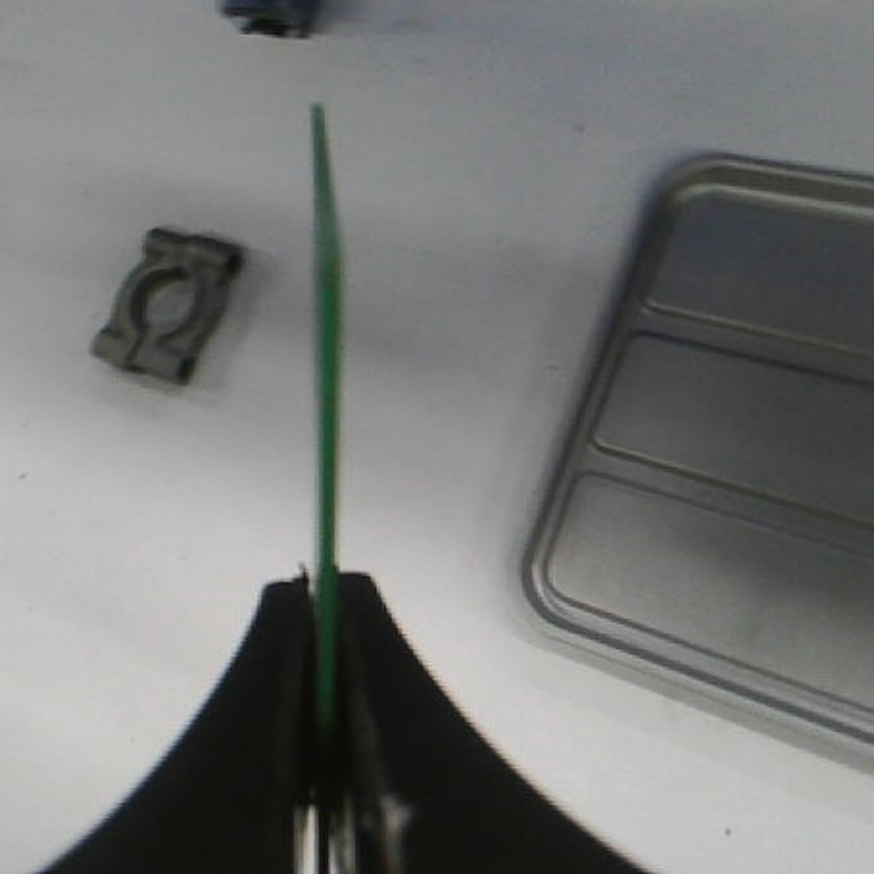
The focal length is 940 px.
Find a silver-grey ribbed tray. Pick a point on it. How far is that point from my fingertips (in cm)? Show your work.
Where the fingertips would meet: pixel (327, 651), depth ~ 11.7 cm
Silver-grey ribbed tray: pixel (771, 511), depth ~ 25.0 cm
Forward = object depth - fingertip depth = 25.0 - 11.7 = 13.3 cm
Right of the fingertips ~ 12.0 cm
Down from the fingertips ~ 0.0 cm
Straight-line distance = sqrt(forward**2 + right**2 + down**2) = sqrt(13.3**2 + 12.0**2 + 0.0**2) = 17.9 cm
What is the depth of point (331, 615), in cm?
10.1
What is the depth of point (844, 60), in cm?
27.6
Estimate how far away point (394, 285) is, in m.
0.314
